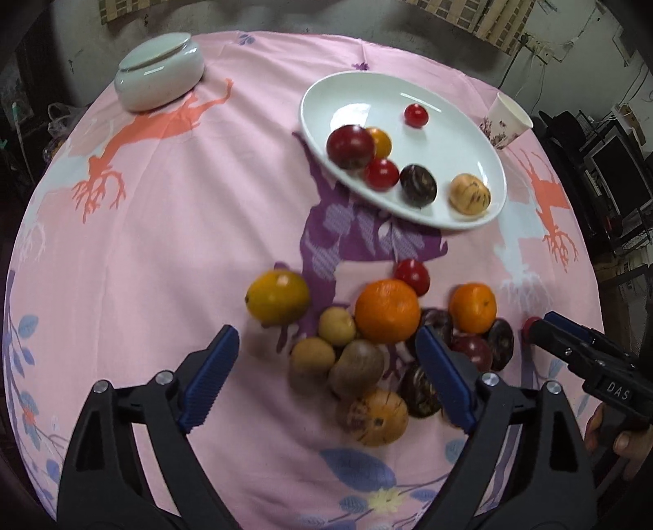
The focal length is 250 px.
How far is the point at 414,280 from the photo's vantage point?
0.596ft

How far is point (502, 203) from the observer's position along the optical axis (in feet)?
0.719

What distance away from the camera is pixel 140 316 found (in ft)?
0.508

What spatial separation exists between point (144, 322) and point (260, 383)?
10.3 cm

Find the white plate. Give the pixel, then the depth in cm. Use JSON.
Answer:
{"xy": [318, 94], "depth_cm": 24.5}

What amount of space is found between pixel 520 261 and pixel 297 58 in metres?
0.431

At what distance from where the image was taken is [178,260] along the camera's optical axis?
177 mm

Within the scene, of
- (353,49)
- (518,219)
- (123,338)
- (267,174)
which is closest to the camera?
(123,338)

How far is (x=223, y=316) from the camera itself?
0.170 meters

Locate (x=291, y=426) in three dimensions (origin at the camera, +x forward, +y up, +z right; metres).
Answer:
(0.150, -0.119, -0.025)

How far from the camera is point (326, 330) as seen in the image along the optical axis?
0.535 feet

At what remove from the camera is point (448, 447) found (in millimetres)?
154

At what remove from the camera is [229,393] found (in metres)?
0.151

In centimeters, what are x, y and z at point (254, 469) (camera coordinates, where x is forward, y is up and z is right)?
(13.0, -15.4, -5.3)

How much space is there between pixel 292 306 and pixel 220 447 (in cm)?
12.3

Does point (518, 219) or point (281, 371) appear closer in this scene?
point (281, 371)

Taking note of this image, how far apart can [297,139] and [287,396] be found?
0.775 feet

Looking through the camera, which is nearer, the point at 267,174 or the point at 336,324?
the point at 336,324
